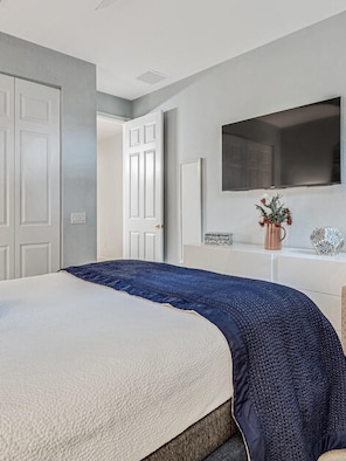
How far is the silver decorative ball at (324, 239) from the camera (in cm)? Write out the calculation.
Endpoints: (310, 241), (344, 241)
Actual span ≈ 27.9 cm
Apparent span = 344 − 310 = 34 px
Focal length ≈ 350 px
Distance from the camera = focal length × actual span ÷ apparent span = 350 × 27.9 ÷ 34 = 287.2 cm
